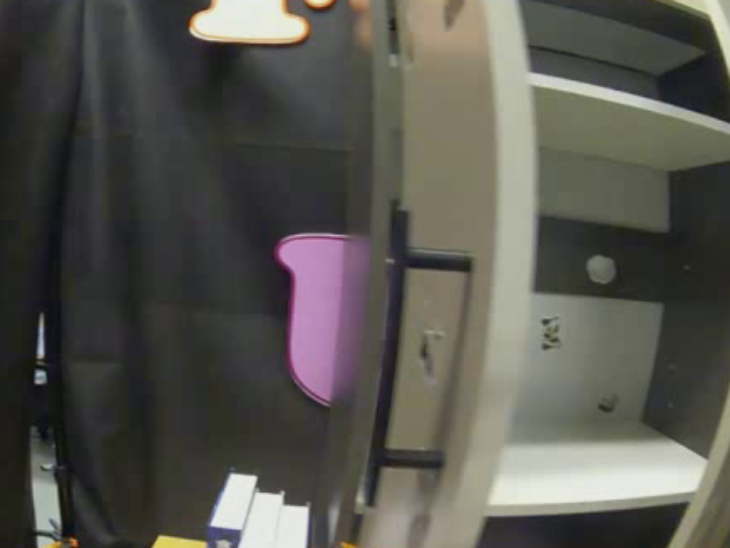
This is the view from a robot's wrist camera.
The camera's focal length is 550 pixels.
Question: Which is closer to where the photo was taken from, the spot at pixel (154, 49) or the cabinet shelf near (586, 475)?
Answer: the cabinet shelf near (586, 475)

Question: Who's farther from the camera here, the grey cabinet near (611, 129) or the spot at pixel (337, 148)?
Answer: the spot at pixel (337, 148)

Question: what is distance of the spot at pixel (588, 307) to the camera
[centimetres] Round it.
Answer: 74 cm

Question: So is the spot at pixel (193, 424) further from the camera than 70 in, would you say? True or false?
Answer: false

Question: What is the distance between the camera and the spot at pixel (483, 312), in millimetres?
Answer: 194 mm

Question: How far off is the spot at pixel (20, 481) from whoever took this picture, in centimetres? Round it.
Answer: 56 cm

